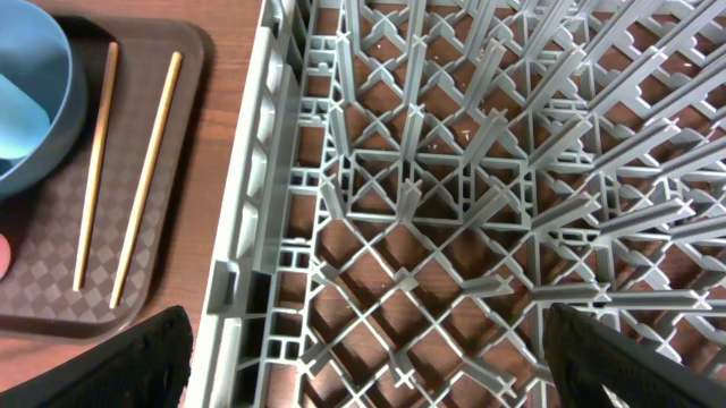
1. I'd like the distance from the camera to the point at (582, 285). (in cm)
24.2
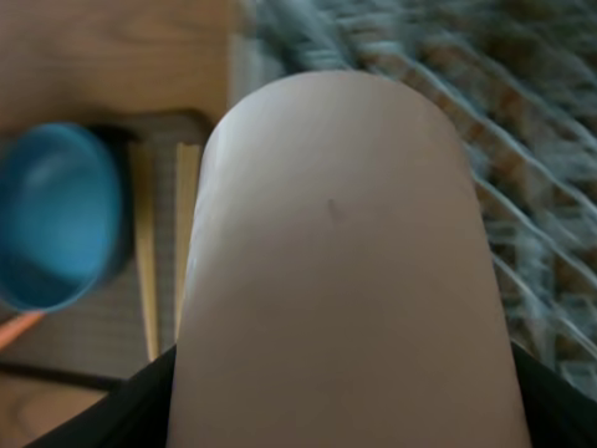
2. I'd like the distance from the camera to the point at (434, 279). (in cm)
7.3
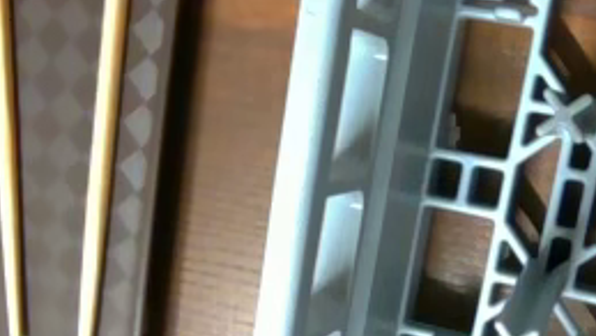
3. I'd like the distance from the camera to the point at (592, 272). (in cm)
23.0
